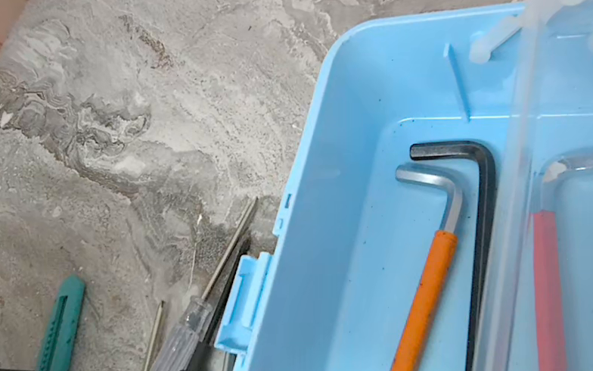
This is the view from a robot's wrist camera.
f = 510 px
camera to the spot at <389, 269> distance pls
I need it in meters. 0.269 meters
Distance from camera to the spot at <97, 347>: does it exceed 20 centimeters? yes
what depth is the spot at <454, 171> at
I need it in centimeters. 27.7 centimeters
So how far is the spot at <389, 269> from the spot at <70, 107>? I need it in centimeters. 36.5 centimeters
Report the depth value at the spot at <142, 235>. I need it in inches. 14.5 inches
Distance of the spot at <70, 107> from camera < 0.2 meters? no
